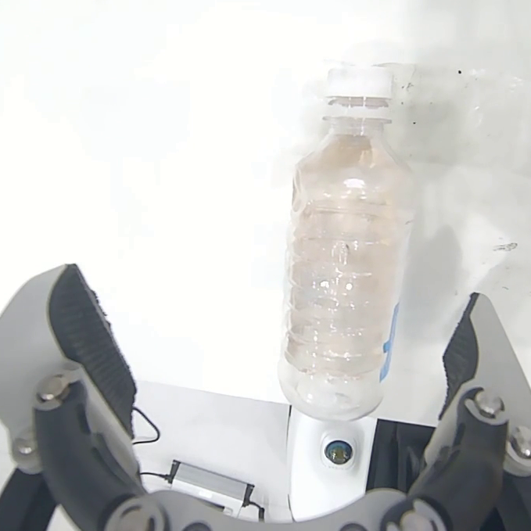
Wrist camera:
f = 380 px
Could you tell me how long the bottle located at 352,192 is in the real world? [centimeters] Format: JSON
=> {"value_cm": 17.6}
